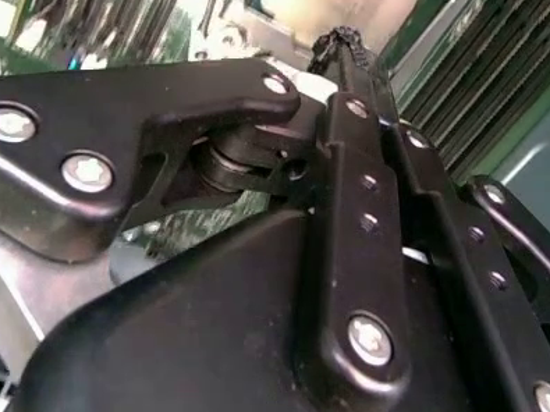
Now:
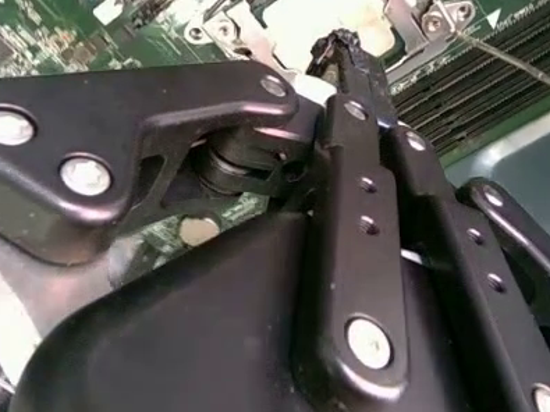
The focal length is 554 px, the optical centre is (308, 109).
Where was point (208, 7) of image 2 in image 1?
[201, 19]
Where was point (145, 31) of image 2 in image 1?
hidden
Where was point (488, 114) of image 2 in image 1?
out of view
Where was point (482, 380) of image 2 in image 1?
on the gripper
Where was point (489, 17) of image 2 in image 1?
out of view
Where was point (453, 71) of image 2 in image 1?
out of view
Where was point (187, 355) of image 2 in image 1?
on the gripper
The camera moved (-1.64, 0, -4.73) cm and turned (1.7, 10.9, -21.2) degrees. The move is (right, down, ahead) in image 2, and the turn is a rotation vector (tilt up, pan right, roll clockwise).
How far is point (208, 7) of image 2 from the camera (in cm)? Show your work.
Same point in image 1: (201, 19)
Lens distortion: small
Corrected for the turn = (201, 19) rotated by (-1.7, -10.9, 21.2) degrees = (129, -22)
Parallax in x = 129 − 208 = -79 px
Pixels from centre = 129 − 308 = -179 px
Depth = (focal length × move right − pixels from centre × move ahead) ÷ parallax = (554 × (-1.64) − (-179) × (-4.73)) ÷ (-79) = (-908.56 − 846.67) ÷ (-79) = -1755.23 ÷ (-79) = 22.2 cm
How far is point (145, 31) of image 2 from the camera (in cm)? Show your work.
Same point in image 1: hidden, so can't triangulate
Estimated depth ≈ 22.9 cm
